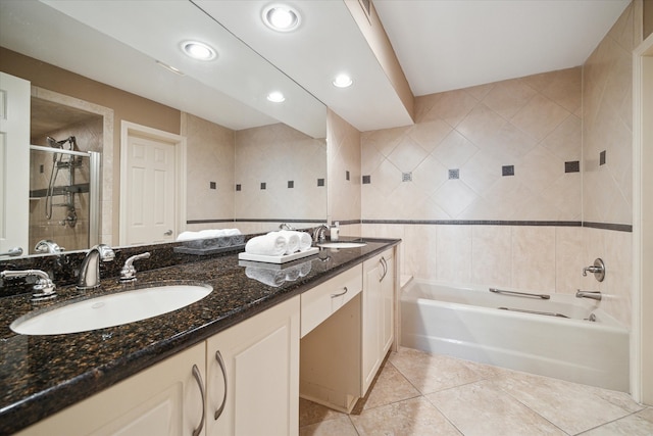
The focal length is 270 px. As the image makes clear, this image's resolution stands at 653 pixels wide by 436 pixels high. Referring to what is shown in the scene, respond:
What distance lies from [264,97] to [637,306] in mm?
2486

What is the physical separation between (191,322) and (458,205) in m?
2.55

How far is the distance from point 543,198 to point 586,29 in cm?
121

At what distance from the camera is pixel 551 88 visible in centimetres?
227

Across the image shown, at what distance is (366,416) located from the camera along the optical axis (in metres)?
1.45

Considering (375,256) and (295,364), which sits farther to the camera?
(375,256)

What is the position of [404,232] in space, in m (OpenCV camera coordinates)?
(0.82, 0.15, 2.80)

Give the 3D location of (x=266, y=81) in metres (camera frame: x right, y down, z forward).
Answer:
(-0.37, -0.85, 1.66)

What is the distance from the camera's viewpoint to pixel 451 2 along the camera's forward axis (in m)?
1.55

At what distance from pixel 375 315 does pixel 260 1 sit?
1.71 metres

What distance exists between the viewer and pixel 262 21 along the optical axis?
1.25 meters

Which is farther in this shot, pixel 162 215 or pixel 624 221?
pixel 624 221

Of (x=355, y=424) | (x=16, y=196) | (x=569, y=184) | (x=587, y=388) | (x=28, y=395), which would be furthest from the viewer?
(x=569, y=184)

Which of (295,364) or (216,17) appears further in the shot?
(216,17)

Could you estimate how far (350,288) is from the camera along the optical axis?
1.31 m

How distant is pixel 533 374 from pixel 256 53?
268 cm

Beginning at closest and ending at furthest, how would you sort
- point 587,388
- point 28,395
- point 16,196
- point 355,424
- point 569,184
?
1. point 28,395
2. point 16,196
3. point 355,424
4. point 587,388
5. point 569,184

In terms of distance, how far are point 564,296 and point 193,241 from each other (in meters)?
2.79

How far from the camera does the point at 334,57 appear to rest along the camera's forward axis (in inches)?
60.7

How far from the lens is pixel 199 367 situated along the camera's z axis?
0.56m

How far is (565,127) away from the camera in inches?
87.4

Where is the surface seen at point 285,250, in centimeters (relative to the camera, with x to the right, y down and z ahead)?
(-20, 16, 129)

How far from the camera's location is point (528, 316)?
1847 millimetres
